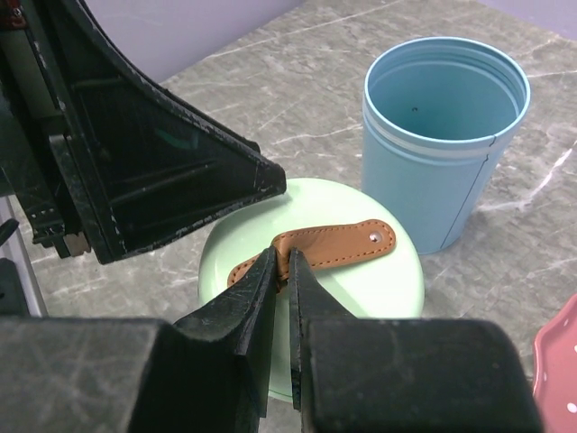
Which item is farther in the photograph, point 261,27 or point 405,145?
point 261,27

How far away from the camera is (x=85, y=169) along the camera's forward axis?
4.49 inches

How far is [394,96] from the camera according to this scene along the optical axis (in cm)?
30.0

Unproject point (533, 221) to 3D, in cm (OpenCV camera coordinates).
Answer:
(23.0, 0.7, 34.0)

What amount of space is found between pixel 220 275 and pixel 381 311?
0.072 m

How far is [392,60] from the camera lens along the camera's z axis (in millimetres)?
269

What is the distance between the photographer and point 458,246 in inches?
13.26

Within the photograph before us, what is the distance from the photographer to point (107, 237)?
0.126m

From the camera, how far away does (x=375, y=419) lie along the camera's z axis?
0.094ft

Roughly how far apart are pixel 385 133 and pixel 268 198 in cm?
9.9

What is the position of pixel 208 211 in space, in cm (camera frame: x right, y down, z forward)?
(-3.8, -0.1, 15.4)

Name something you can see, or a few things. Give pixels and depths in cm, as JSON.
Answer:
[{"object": "lunch box", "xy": [379, 280], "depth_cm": 15.8}]

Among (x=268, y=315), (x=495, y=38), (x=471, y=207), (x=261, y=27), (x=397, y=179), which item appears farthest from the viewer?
(x=261, y=27)

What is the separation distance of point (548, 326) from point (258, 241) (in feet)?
0.807

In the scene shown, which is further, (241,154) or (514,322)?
(514,322)

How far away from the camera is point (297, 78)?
1.629 ft

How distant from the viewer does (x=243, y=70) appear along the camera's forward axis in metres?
0.524

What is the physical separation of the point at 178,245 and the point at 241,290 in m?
0.303
